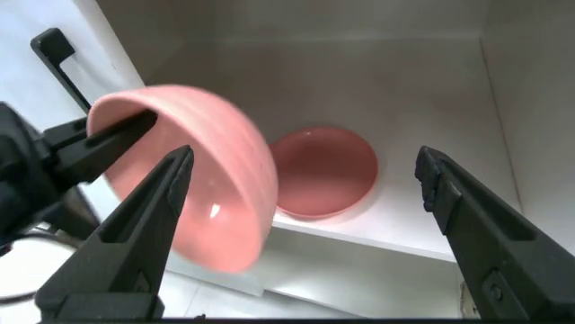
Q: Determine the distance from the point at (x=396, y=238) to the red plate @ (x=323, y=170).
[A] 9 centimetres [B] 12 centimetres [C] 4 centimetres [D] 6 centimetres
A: [B] 12 centimetres
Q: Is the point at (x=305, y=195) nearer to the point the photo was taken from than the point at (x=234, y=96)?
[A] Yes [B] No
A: [A] Yes
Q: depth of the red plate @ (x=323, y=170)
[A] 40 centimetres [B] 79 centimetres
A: [A] 40 centimetres
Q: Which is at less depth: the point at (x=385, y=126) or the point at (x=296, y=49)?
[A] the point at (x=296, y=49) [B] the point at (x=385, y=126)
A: [B] the point at (x=385, y=126)
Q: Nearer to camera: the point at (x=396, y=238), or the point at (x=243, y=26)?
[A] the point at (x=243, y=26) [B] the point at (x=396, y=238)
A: [B] the point at (x=396, y=238)
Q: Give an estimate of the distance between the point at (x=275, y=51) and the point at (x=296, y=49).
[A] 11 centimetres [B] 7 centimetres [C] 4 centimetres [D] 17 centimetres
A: [C] 4 centimetres
